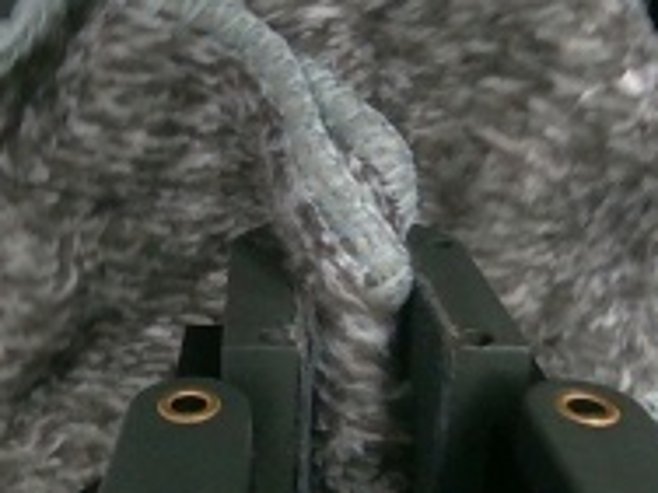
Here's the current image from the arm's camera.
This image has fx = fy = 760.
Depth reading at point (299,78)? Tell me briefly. Along the camera's viewing axis, point (299,78) is 3.5in out.
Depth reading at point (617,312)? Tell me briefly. Along the camera's viewing axis, point (617,312) is 4.1in out.
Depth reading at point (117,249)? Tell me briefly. Along the camera's viewing axis, point (117,249) is 4.1in out.
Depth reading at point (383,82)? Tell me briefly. Along the camera's viewing axis, point (383,82) is 3.9in out.
